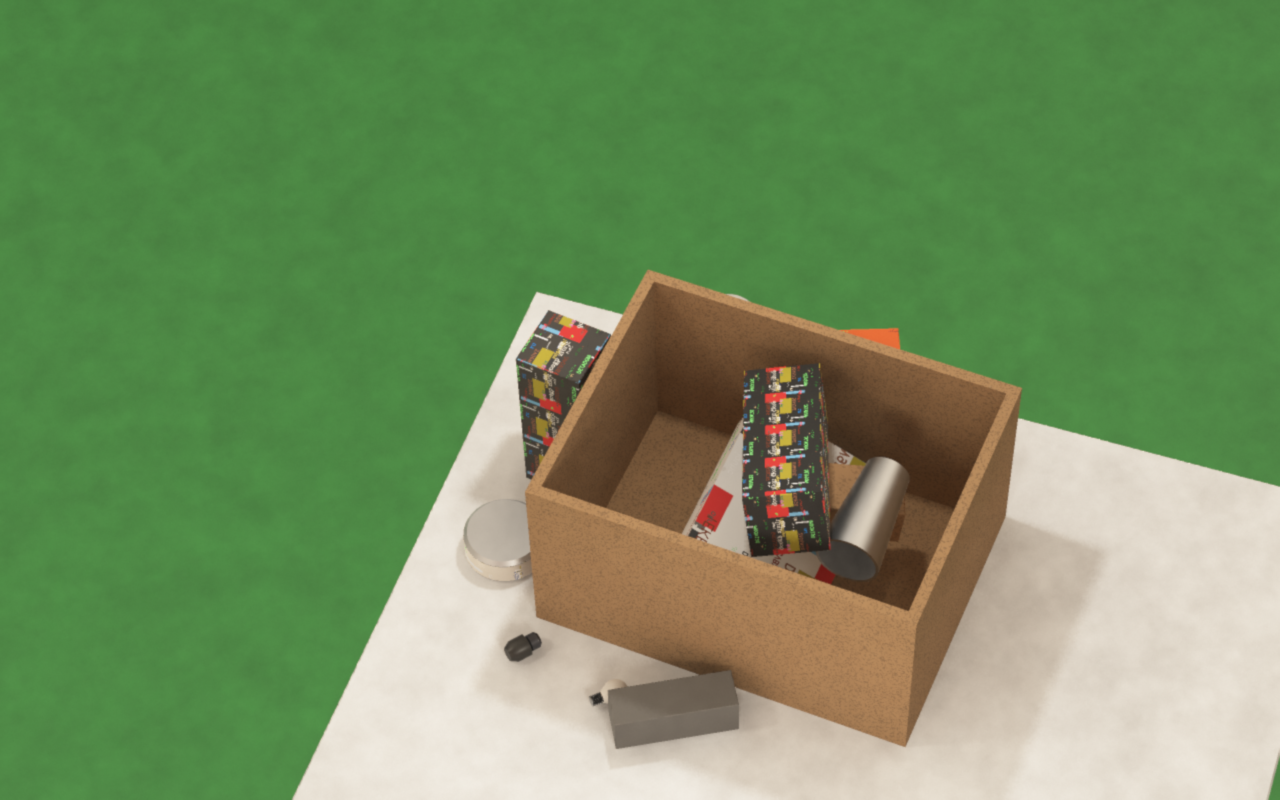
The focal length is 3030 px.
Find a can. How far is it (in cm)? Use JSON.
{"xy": [499, 540], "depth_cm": 310.0}
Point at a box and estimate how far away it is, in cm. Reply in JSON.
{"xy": [785, 461], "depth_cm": 290.5}
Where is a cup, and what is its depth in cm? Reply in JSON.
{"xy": [866, 521], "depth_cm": 293.6}
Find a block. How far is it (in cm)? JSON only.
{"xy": [673, 709], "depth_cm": 296.0}
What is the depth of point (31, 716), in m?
4.026
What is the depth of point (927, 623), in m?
2.867
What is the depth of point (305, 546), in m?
4.182
